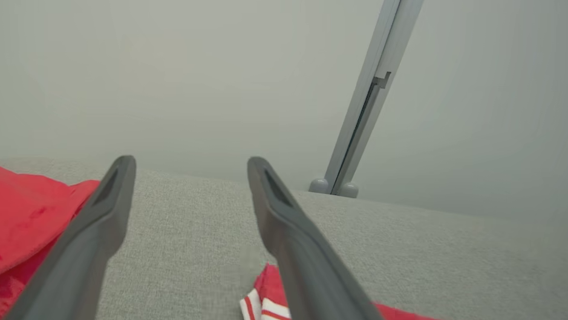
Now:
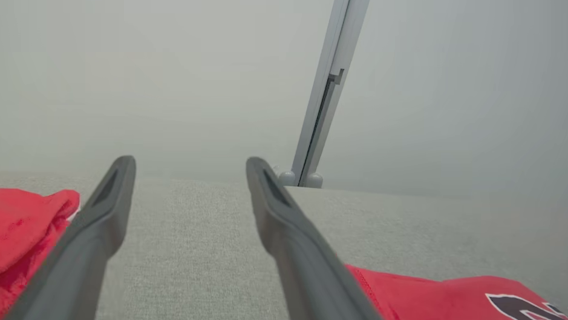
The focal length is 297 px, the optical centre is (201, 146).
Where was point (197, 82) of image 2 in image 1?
[231, 78]
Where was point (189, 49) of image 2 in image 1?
[224, 44]
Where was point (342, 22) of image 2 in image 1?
[392, 22]
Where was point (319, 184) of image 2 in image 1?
[354, 194]
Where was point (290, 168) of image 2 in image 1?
[323, 176]
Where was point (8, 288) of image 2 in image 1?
[24, 282]
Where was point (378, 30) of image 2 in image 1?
[432, 32]
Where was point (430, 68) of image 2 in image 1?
[487, 76]
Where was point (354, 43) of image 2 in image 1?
[404, 44]
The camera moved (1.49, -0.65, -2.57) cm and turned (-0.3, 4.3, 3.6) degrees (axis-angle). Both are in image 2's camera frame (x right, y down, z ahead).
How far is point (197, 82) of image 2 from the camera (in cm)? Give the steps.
Same point in image 1: (231, 78)
Lens distortion: small
With the camera's turn undone = (231, 78) rotated by (0.3, -4.3, -3.6) degrees = (204, 76)
Parallax in x = 204 - 197 = 7 px, too small to triangulate
Depth by eye: about 65.9 cm
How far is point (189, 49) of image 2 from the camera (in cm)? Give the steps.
Same point in image 1: (224, 44)
Lens distortion: small
With the camera's turn undone = (224, 44) rotated by (0.3, -4.3, -3.6) degrees = (195, 42)
Parallax in y = 42 - 49 = -7 px, too small to triangulate
Depth by eye: about 62.9 cm
